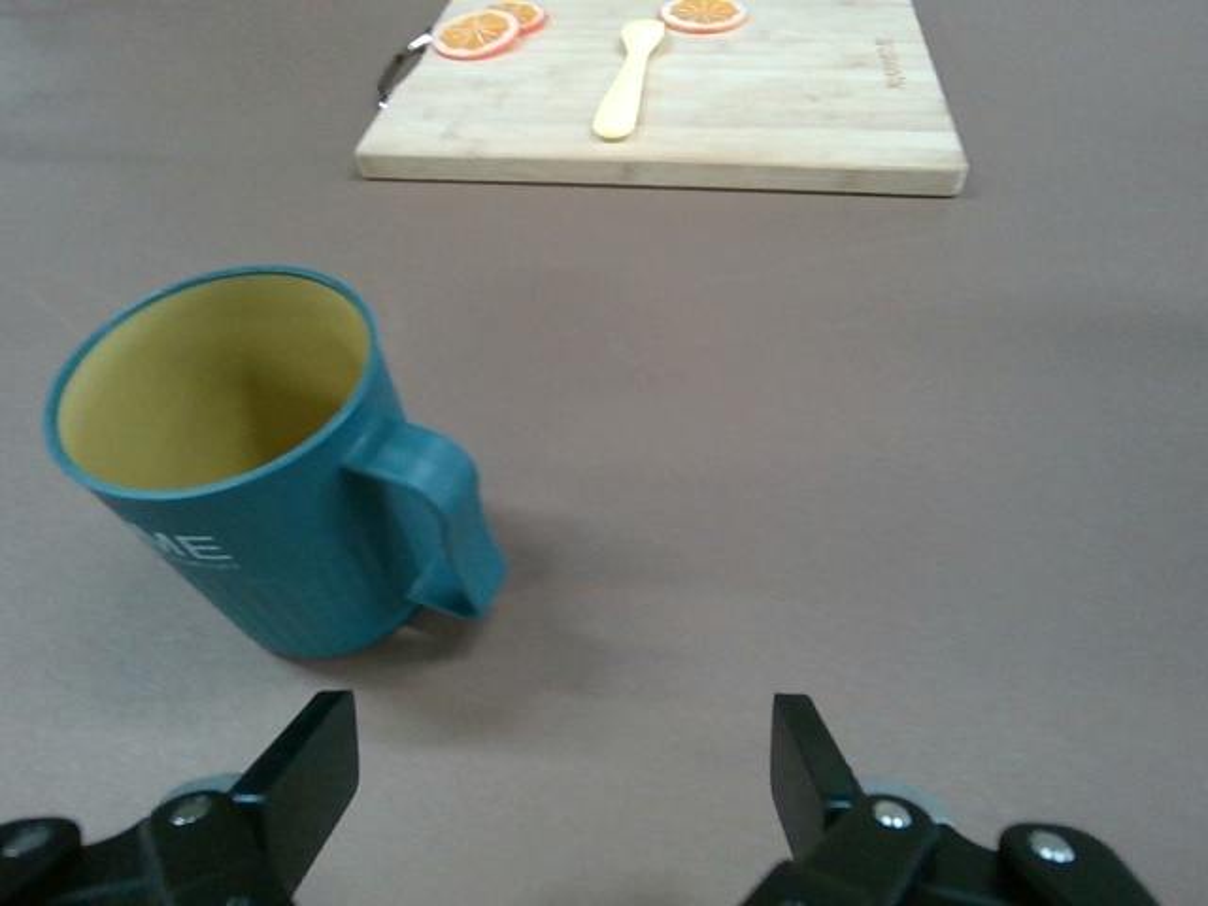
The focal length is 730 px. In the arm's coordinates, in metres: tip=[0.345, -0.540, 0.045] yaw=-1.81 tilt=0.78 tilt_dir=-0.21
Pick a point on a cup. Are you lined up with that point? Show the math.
Cup: pixel (229, 414)
Where the gripper would land if it went straight down: (582, 803)
Error right in the image ≈ -0.111 m
Error up in the image ≈ 0.106 m
Image right, in the arm's axes = (cos(yaw), sin(yaw)) = (cos(-1.81), sin(-1.81)) = (-0.237, -0.972)
Image up, in the arm's axes = (-sin(yaw), cos(yaw)) = (0.972, -0.237)
Move = error right × image right + error up × image up = -0.111 × (-0.237, -0.972) + 0.106 × (0.972, -0.237) = (0.129, 0.083) m
Target = tip + move = (0.345, -0.540) + (0.129, 0.083) = (0.474, -0.457) m
Distance to move = √(0.129² + 0.083²) = 0.153 m
Lined up (within 0.02 m)? 0.153 ≥ 0.02, so no
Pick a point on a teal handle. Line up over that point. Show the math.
Teal handle: pixel (401, 453)
Where the gripper would land if it went straight down: (582, 803)
Error right in the image ≈ -0.040 m
Error up in the image ≈ 0.062 m
Image right, in the arm's axes = (cos(yaw), sin(yaw)) = (cos(-1.81), sin(-1.81)) = (-0.237, -0.972)
Image up, in the arm's axes = (-sin(yaw), cos(yaw)) = (0.972, -0.237)
Move = error right × image right + error up × image up = -0.040 × (-0.237, -0.972) + 0.062 × (0.972, -0.237) = (0.070, 0.024) m
Target = tip + move = (0.345, -0.540) + (0.070, 0.024) = (0.415, -0.516) m
Distance to move = √(0.070² + 0.024²) = 0.074 m
Lined up before moving (within 0.02 m)? 0.074 ≥ 0.02, so no
